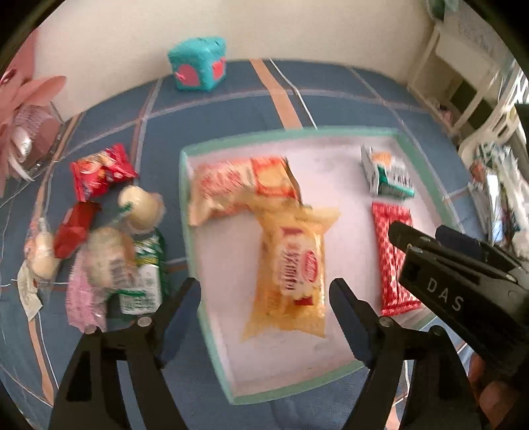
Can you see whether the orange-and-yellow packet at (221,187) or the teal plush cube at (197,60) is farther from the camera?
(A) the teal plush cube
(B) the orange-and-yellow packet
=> A
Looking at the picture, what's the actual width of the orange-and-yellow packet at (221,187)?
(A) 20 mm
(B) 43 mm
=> B
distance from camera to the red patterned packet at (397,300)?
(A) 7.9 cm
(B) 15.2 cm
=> B
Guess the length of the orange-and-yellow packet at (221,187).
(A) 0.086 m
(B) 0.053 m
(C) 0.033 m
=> A
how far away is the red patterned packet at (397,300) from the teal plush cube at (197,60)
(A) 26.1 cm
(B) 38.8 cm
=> B
